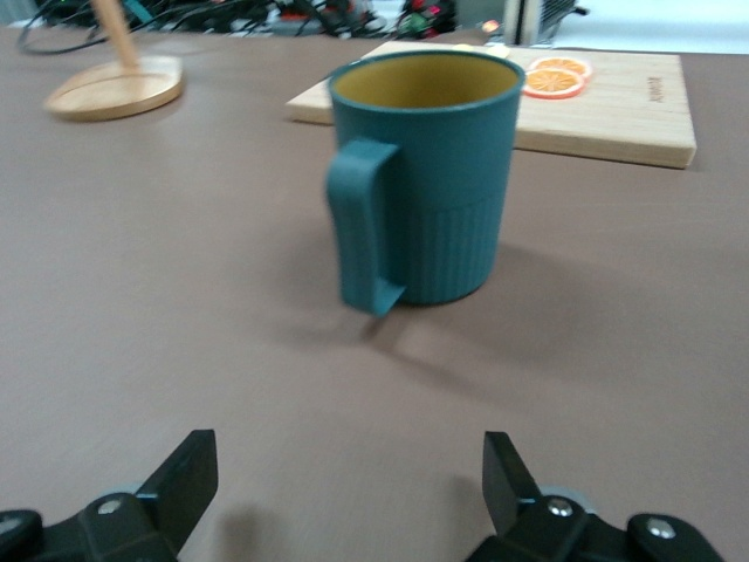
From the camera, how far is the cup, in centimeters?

17.5

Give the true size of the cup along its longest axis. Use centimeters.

11.9

